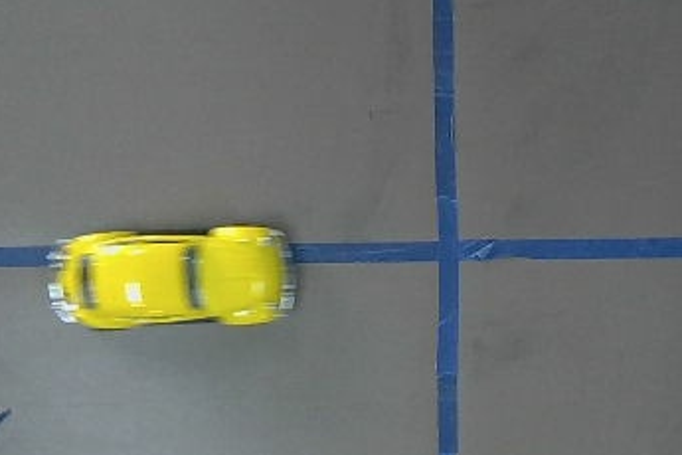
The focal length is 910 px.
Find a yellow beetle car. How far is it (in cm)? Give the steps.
Position in the image: (230, 275)
Edges: (51, 282), (292, 272)
Size in the image = sqrt((292 - 51)^2 + (282 - 272)^2) = 241 px
Real size: about 12.2 cm
Depth = focal length * real size / size in the image = 910 * 12.2 / 241 = 46.1 cm
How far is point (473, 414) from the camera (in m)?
0.463
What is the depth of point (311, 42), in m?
0.449
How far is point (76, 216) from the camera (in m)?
0.456
